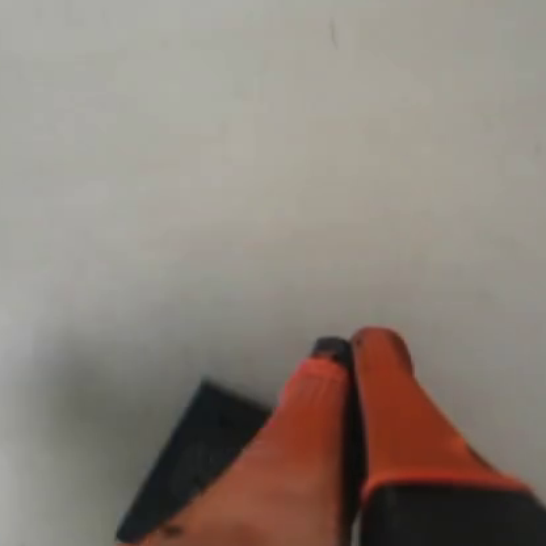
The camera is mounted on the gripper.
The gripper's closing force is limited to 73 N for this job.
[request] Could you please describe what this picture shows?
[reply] Two orange-red gripper fingers with black parts are closed together over a plain, pale surface, with a dark, flat-looking object partly hidden behind the left one.
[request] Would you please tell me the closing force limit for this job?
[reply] The closing force limit is 73 N.
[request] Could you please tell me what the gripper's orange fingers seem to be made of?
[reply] Plastic, by the look of it
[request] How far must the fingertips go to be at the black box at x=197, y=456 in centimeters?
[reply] The black box at x=197, y=456 is 22.2 centimetres away.
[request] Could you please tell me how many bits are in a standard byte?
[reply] Eight bits
